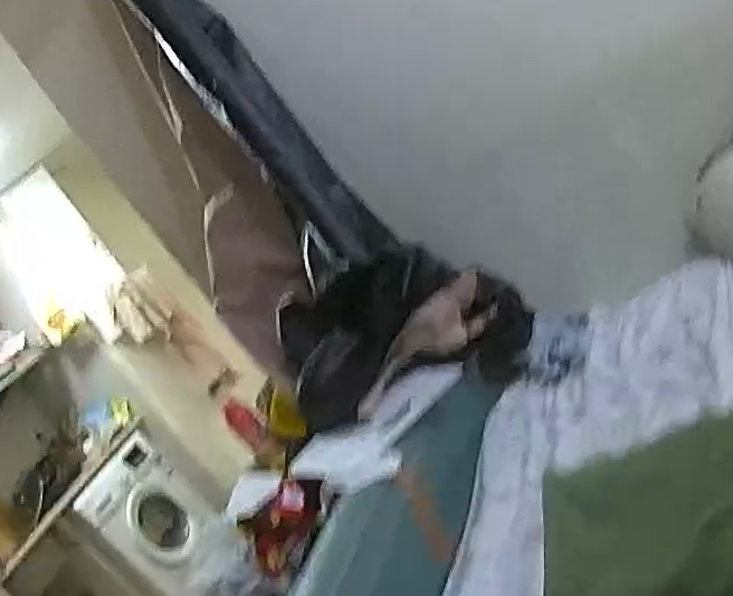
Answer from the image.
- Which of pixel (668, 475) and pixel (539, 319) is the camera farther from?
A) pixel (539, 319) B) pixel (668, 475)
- A
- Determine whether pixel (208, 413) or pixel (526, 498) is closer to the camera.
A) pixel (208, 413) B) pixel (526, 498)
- B
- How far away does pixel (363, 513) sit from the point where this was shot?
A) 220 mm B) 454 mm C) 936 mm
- C
